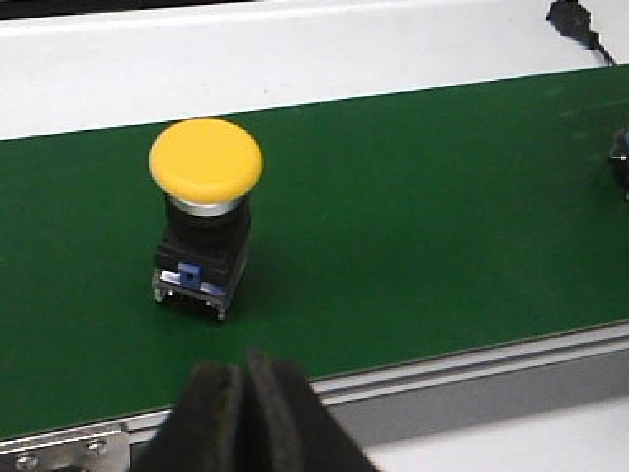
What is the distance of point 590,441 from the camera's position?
38.0 centimetres

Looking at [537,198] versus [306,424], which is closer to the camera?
[306,424]

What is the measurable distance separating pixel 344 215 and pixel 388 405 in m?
0.083

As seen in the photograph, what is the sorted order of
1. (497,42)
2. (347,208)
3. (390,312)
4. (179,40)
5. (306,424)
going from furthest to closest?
(497,42)
(179,40)
(347,208)
(390,312)
(306,424)

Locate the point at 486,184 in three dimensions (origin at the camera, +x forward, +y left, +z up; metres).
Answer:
(0.378, -0.078, 0.024)

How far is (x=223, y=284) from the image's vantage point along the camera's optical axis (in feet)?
0.947

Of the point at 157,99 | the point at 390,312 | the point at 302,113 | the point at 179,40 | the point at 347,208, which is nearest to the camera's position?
the point at 390,312

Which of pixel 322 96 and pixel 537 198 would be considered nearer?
pixel 537 198

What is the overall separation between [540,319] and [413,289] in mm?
51

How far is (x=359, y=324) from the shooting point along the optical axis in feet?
1.057

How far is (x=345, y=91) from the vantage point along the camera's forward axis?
20.27 inches

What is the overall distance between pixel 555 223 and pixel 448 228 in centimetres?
4.8

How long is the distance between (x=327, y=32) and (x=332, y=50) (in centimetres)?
1.8

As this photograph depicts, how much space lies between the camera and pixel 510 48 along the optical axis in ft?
1.835

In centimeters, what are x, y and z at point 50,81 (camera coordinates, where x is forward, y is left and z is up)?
(48.8, 16.3, 9.5)

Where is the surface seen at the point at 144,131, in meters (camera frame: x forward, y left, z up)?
(0.374, 0.080, 0.049)

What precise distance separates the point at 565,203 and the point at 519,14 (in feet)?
0.837

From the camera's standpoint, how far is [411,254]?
0.348m

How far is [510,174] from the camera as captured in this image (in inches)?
15.12

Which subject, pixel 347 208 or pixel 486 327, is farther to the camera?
pixel 347 208

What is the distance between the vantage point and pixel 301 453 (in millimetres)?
89

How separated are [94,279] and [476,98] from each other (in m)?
0.212

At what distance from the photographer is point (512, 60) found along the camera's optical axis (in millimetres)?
552
